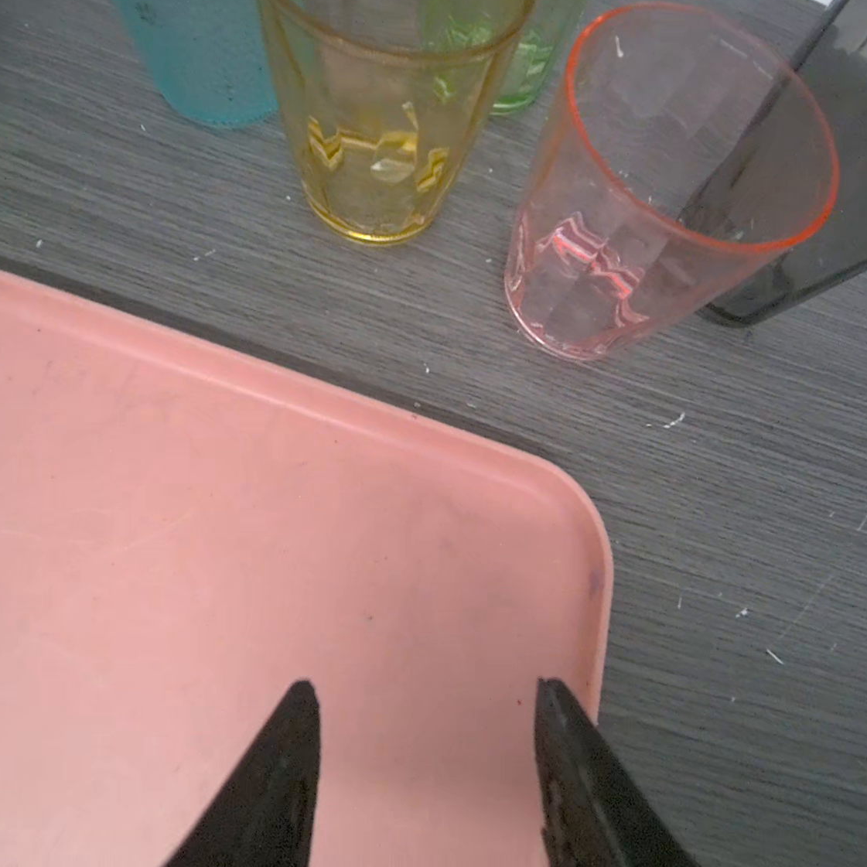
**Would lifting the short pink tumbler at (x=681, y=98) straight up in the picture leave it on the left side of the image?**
No

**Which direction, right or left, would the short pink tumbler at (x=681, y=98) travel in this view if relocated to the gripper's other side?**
Left

